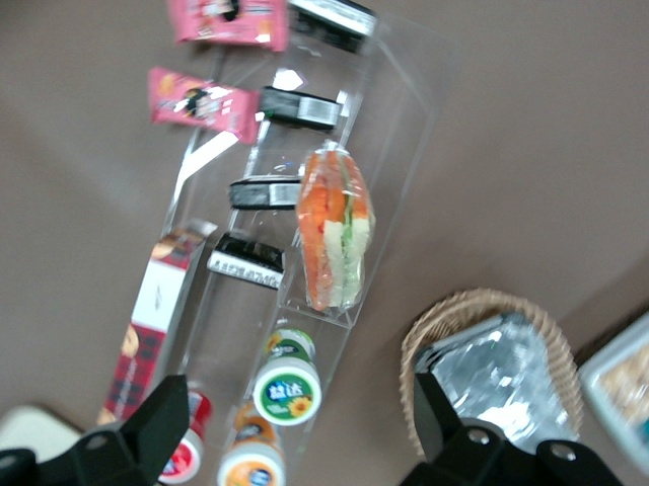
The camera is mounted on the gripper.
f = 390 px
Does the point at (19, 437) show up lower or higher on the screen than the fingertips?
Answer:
In the photo, the point at (19, 437) appears lower than the fingertips.
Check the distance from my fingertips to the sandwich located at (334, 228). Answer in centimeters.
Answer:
That's about 13.7 cm.
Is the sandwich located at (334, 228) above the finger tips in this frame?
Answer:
Yes.
